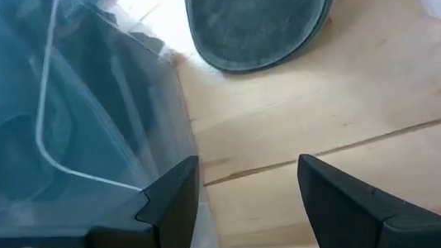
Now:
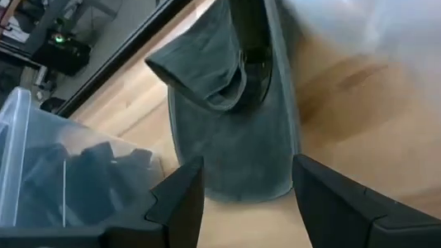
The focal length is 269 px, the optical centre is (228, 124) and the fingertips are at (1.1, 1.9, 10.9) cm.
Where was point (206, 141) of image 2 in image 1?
[222, 12]
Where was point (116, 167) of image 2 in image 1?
[121, 37]
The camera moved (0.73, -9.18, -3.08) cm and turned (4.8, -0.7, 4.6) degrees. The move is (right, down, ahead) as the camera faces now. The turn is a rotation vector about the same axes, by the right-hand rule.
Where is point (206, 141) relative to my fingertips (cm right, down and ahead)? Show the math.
In image 1: (222, 12)
Lens distortion: small
Corrected for the turn = (222, 12) rotated by (-4.8, 0.7, -4.6) degrees = (218, 38)
Parallax in y = 38 - 141 = -103 px
Pixels from centre = 38 - 124 = -86 px
Depth = (focal length * move down - pixels from centre * move ahead) / parallax = (269 * (-9.18) - (-86) * (-3.08)) / (-103) = (-2469.42 - 264.88) / (-103) = -2734.3 / (-103) = 26.5 cm
Right of the camera = (x - centre x) * depth / focal length = (206 - 228) * 26.5 / 269 = -2.2 cm
Down from the camera = (y - centre y) * depth / focal length = (141 - 124) * 26.5 / 269 = 1.7 cm
From the fingertips = (right, down, depth) - fingertips = (-2.2, 1.7, 26.5) - (1.1, 1.9, 10.9) = (-3.3, -0.2, 15.6) cm
Between the fingers? no
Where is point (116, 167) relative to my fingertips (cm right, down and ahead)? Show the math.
In image 1: (121, 37)
Lens distortion: small
Corrected for the turn = (121, 37) rotated by (-4.8, 0.7, -4.6) degrees = (121, 70)
Parallax in y = 70 - 167 = -97 px
Pixels from centre = 70 - 124 = -54 px
Depth = (focal length * move down - pixels from centre * move ahead) / parallax = (269 * (-9.18) - (-54) * (-3.08)) / (-97) = (-2469.42 - 166.32) / (-97) = -2635.74 / (-97) = 27.2 cm
Right of the camera = (x - centre x) * depth / focal length = (116 - 228) * 27.2 / 269 = -11.3 cm
Down from the camera = (y - centre y) * depth / focal length = (167 - 124) * 27.2 / 269 = 4.3 cm
From the fingertips = (right, down, depth) - fingertips = (-11.3, 4.3, 27.2) - (1.1, 1.9, 10.9) = (-12.4, 2.4, 16.3) cm
Between the fingers? no
